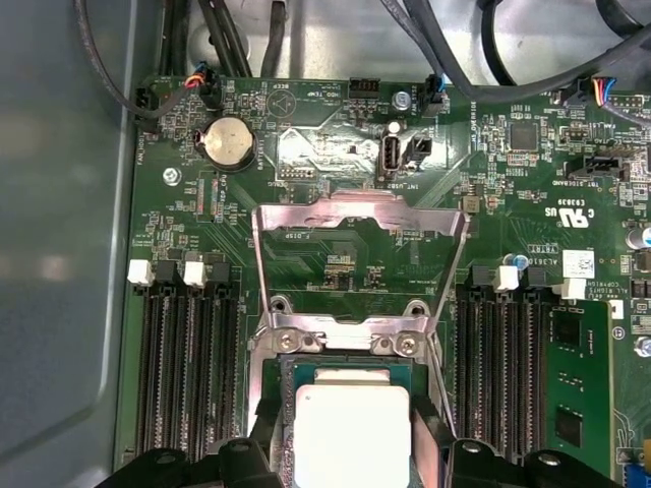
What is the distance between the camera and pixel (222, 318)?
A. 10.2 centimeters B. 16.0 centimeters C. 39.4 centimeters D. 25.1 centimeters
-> B.
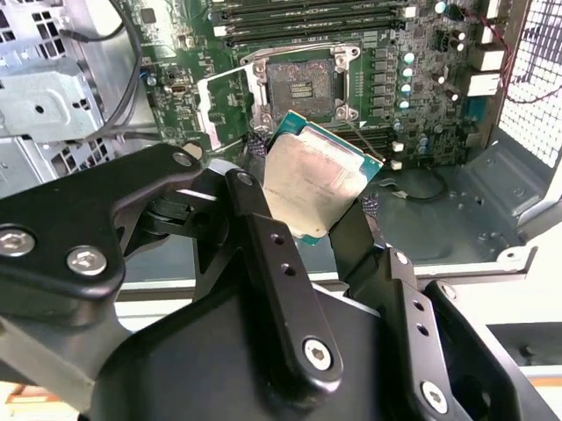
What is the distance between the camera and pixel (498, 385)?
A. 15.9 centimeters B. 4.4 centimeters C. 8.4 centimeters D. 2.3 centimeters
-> C.
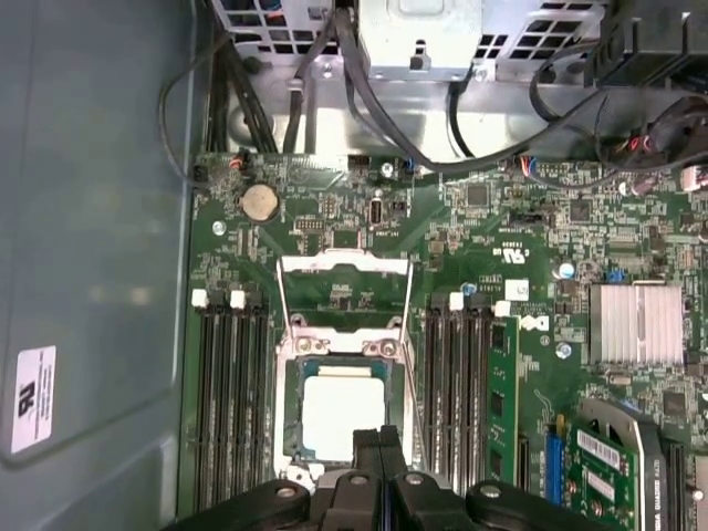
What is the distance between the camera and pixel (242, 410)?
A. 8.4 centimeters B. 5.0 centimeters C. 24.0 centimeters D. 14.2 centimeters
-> C.
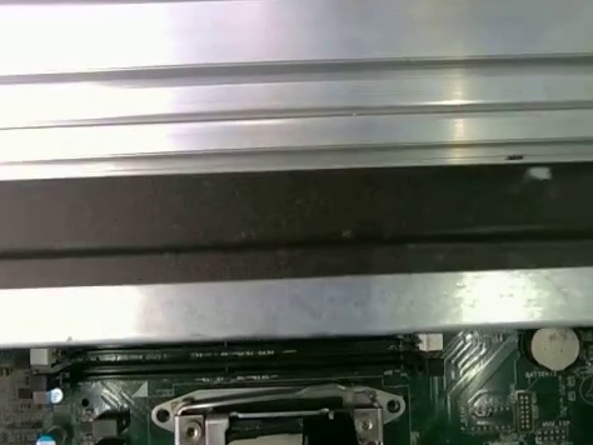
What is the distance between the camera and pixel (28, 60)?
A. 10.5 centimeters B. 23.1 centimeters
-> B.
